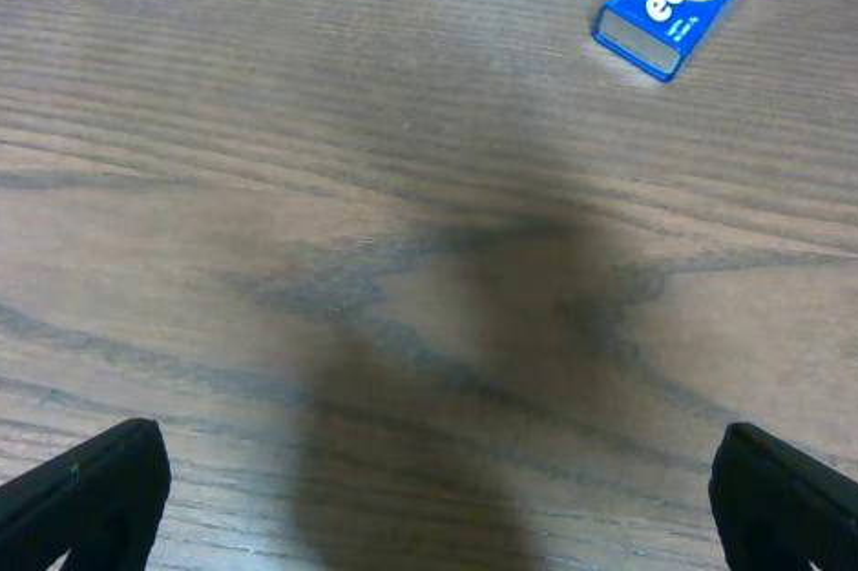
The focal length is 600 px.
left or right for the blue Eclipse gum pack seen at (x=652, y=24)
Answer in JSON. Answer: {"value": "right"}
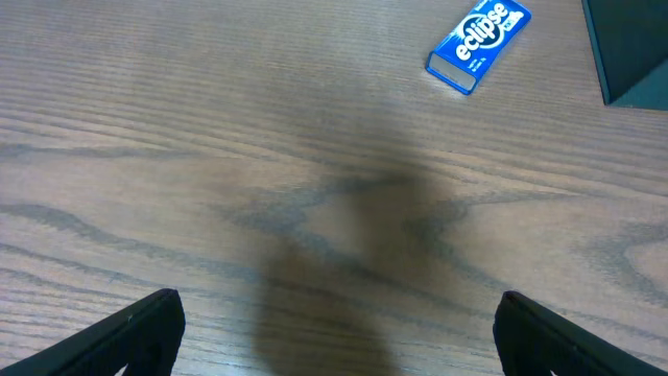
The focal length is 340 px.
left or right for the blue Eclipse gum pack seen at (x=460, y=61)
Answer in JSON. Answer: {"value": "right"}
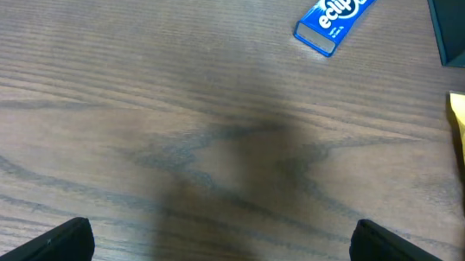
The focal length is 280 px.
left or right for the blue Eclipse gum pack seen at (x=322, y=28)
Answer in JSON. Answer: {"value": "right"}
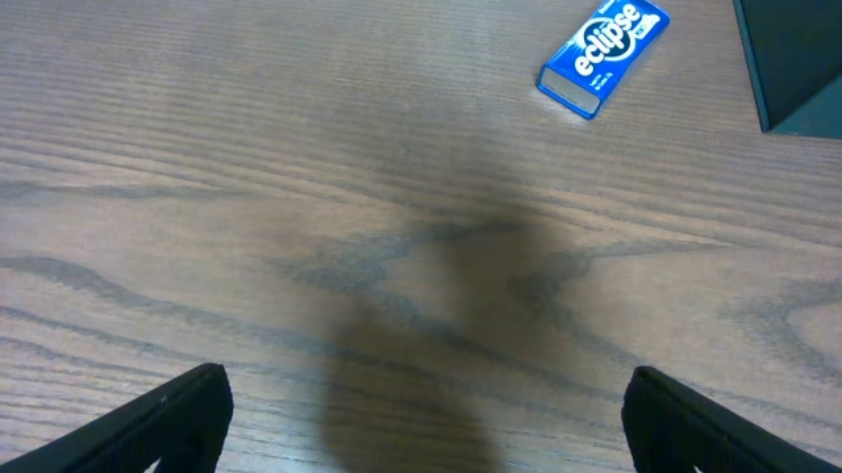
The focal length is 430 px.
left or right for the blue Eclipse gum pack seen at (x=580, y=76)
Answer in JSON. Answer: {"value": "right"}
